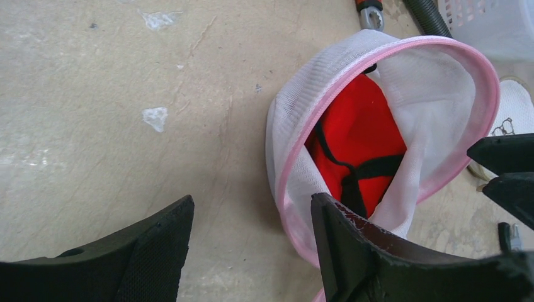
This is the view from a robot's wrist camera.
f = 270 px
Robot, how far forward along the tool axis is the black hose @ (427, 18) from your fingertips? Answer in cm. ~28.4 centimeters
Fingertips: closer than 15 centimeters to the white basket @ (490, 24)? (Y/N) N
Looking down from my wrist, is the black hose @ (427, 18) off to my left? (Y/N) N
